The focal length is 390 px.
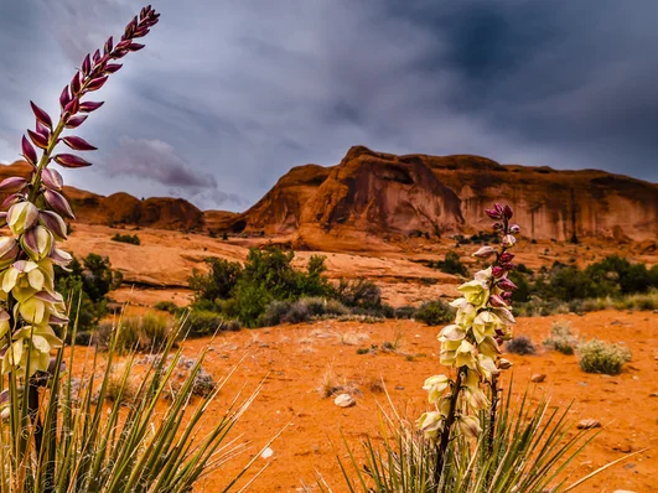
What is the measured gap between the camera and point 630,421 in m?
4.05

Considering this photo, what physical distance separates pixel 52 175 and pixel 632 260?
4398cm

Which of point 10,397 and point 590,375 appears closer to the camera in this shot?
point 10,397

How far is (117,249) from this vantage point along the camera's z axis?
1908 centimetres

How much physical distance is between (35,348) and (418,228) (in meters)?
49.5

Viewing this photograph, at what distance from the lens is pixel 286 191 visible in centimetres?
5801

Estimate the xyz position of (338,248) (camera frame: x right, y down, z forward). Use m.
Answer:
(0.97, 0.18, 38.08)

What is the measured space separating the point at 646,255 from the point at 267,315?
51366 mm

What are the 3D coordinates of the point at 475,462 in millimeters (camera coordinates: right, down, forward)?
(596, 883, 1581)

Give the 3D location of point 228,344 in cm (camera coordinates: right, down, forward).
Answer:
(-192, 188, 733)

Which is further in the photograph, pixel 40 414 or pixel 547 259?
pixel 547 259

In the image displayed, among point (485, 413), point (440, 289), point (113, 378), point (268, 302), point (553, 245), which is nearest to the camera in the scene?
point (485, 413)

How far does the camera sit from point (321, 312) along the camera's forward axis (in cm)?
1082

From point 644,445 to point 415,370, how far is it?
2931 mm

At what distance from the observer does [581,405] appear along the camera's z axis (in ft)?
14.7

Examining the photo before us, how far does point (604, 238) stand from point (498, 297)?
65756 mm

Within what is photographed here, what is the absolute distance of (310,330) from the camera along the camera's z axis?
8.86 meters

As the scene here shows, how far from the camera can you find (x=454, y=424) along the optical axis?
1.55m

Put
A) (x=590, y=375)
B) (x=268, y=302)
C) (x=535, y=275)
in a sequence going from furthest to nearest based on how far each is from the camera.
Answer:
1. (x=535, y=275)
2. (x=268, y=302)
3. (x=590, y=375)

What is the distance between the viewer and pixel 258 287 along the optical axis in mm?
11672

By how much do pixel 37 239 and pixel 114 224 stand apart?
56307mm

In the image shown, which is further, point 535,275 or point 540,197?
point 540,197

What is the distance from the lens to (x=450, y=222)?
54.1m
